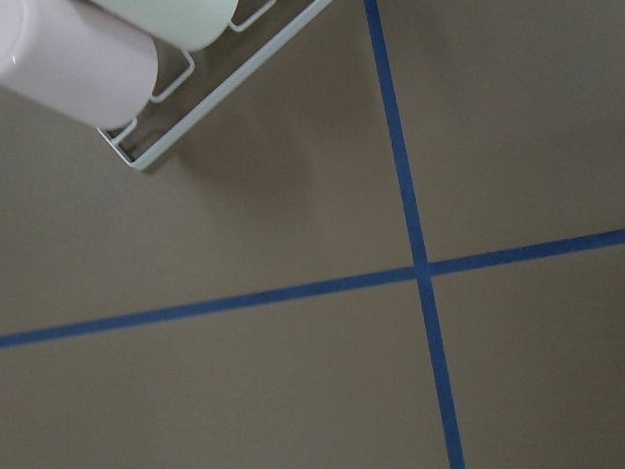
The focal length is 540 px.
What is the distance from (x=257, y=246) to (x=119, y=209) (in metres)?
0.120

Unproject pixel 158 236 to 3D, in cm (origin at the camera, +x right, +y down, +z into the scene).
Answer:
(-12.1, 0.1, 43.0)

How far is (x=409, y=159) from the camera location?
0.398 metres

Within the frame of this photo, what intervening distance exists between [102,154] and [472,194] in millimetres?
297

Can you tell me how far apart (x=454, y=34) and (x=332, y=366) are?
26.4 centimetres

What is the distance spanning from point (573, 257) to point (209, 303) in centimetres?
26.4

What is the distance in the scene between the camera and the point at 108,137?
44.2 cm

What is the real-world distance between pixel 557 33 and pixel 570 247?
0.159 m

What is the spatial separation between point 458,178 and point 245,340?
197 millimetres

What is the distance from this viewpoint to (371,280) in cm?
39.1

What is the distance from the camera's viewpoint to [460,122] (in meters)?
0.394

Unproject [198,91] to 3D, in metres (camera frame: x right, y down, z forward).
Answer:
(-0.092, -0.116, 0.439)

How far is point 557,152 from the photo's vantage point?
1.235 ft

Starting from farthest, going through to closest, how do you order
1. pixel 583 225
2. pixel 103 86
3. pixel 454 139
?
pixel 454 139
pixel 583 225
pixel 103 86

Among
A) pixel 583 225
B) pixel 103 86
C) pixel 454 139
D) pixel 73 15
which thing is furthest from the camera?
pixel 454 139

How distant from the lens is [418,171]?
0.395 meters

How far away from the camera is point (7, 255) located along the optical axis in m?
0.455

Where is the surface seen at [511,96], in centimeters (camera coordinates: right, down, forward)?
(14.5, -10.1, 38.8)

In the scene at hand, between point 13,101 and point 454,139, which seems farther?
point 13,101

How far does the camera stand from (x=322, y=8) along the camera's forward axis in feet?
1.408

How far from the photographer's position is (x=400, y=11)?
41.5cm

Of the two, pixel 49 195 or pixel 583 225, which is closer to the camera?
pixel 583 225

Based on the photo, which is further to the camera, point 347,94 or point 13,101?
point 13,101
